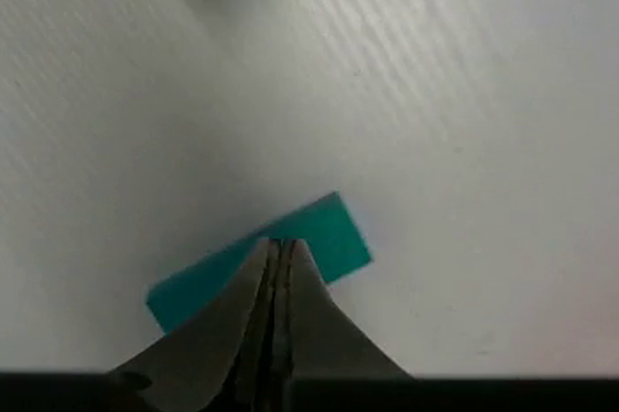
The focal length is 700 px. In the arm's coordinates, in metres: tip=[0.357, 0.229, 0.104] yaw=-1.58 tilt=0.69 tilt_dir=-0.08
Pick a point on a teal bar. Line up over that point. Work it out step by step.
Teal bar: at (324, 225)
Spot straight below the gripper: (277, 173)
Gap right in the image ≈ 0.015 m
Gap up in the image ≈ -0.015 m
Image right, in the arm's axes = (cos(yaw), sin(yaw)) = (cos(-1.58), sin(-1.58)) = (-0.009, -1.000)
Image up, in the arm's axes = (-sin(yaw), cos(yaw)) = (1.000, -0.009)
Move = gap right * image right + gap up * image up = 0.015 * (-0.009, -1.000) + (-0.015) * (1.000, -0.009) = (-0.015, -0.015) m
Target = tip + move = (0.357, 0.229) + (-0.015, -0.015) = (0.342, 0.214) m
Distance to move = sqrt((-0.015)^2 + (-0.015)^2) = 0.021 m
Lined up before moving (within 0.02 m)? 0.021 >= 0.02, so no
